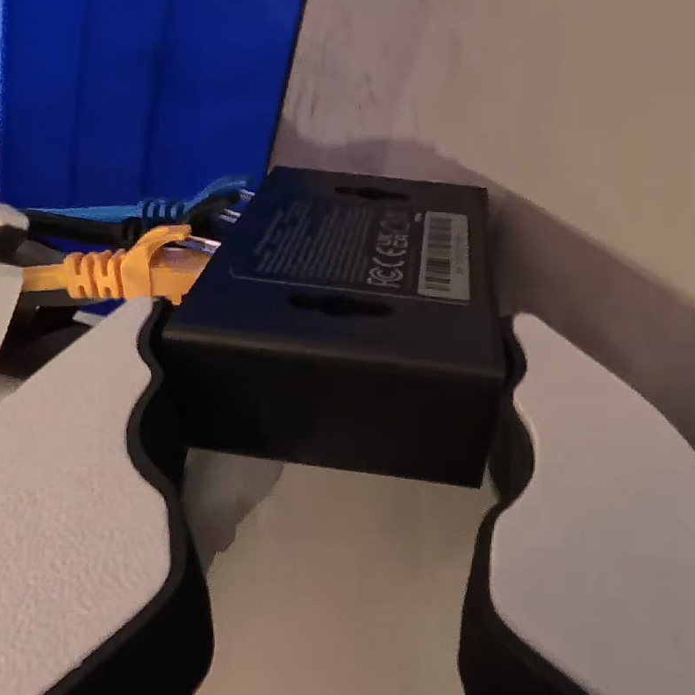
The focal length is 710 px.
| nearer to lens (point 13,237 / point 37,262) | point 13,237 |
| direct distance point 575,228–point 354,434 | 7.6 cm |
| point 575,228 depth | 15.5 cm |
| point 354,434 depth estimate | 11.2 cm |
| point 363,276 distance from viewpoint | 12.5 cm |
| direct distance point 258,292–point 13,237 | 5.4 cm |
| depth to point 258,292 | 11.8 cm |
